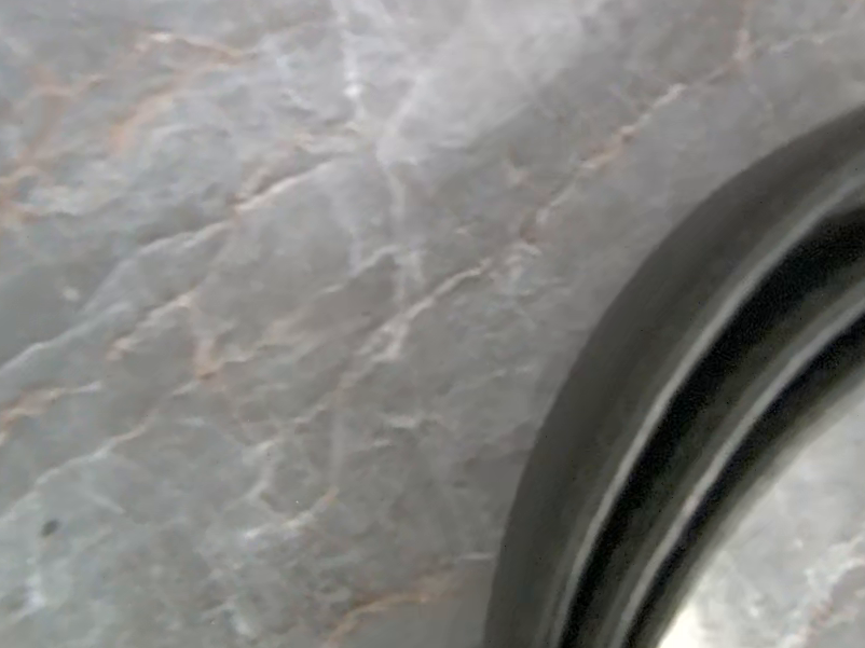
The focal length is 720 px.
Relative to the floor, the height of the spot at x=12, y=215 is 0.0 cm.
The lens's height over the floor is 9.8 cm.
